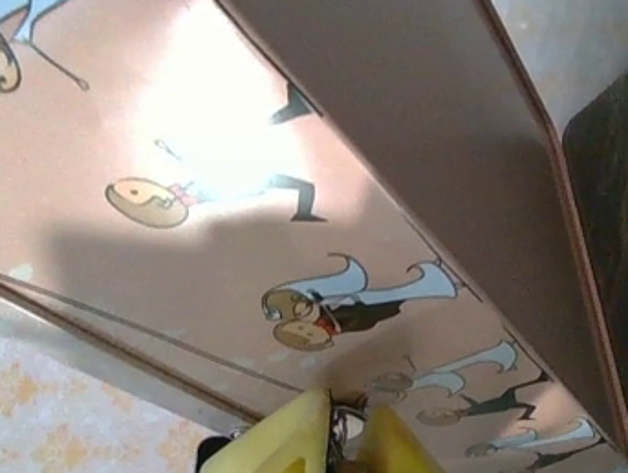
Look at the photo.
The spot at pixel (205,343) lies at roughly fourteen centimetres from the camera.
Between the spot at pixel (162,123) and the spot at pixel (112,360), the lens is nearest to the spot at pixel (162,123).
The distance from the camera to the spot at pixel (141,17) is nine centimetres.
The spot at pixel (625,0) is at a depth of twenty-five centimetres.
